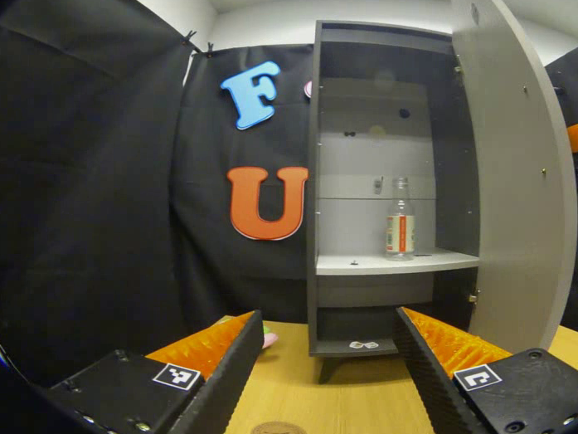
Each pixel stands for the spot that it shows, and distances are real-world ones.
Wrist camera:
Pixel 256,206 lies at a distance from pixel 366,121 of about 496 mm.
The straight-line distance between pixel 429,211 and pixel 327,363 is 559 mm.
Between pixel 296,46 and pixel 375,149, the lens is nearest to pixel 375,149.
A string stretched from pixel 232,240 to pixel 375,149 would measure 601 mm.
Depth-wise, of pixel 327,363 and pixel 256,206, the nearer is pixel 327,363.
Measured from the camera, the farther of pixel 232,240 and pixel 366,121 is pixel 232,240.
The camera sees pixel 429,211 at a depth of 700 mm.
